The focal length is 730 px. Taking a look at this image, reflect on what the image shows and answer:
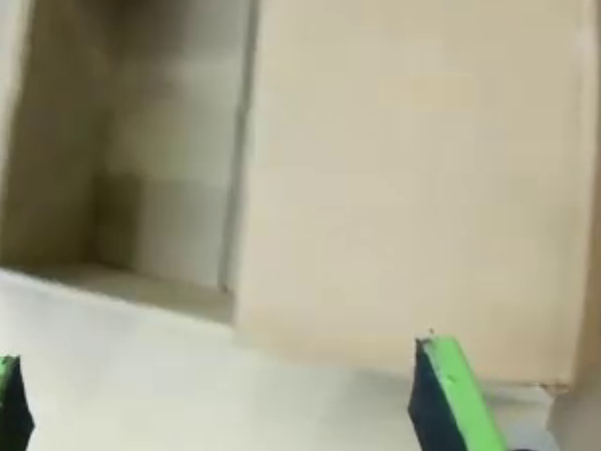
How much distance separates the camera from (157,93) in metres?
0.49

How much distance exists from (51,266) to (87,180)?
73 mm

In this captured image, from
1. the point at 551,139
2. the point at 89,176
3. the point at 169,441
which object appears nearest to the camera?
the point at 551,139

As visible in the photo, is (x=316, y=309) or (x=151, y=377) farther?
(x=151, y=377)

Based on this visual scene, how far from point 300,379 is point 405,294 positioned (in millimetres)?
74

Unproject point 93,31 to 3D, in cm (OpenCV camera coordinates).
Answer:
(-14.6, -13.8, 48.9)

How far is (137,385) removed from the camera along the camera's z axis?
34.1 centimetres

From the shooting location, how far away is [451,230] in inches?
9.75

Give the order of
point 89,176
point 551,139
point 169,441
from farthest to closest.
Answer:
point 89,176 → point 169,441 → point 551,139

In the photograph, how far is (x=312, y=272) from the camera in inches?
10.18

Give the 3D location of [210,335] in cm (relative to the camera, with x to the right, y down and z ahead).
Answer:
(-4.0, 5.0, 33.0)

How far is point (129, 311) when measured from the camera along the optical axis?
1.173ft

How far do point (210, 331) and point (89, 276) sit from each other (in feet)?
0.46

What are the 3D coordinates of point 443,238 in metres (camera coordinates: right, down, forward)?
(0.049, 0.005, 0.248)

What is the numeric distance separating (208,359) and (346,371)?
6.9cm

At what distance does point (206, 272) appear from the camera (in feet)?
1.50

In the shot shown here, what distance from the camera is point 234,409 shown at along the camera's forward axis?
311 mm

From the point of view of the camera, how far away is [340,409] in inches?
11.36

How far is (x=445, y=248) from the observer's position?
0.25 meters

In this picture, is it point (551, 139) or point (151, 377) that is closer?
point (551, 139)

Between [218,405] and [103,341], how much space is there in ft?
0.27

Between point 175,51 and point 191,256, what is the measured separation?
141 mm
